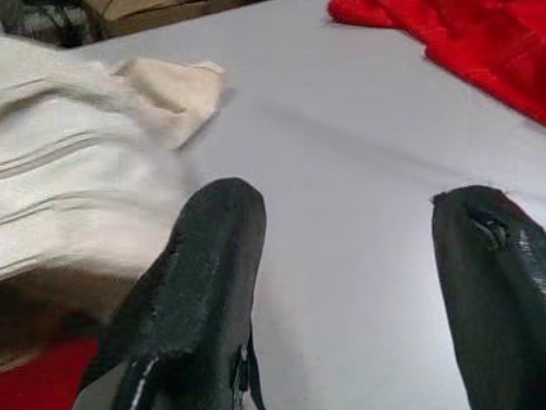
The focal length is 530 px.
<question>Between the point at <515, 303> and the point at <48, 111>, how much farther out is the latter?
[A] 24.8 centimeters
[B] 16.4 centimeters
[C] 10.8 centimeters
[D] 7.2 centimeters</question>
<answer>[B]</answer>
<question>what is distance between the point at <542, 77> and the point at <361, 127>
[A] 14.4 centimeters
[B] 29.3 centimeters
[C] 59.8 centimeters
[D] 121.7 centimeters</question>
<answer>[A]</answer>
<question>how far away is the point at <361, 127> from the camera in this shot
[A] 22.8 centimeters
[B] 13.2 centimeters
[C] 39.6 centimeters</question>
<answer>[C]</answer>
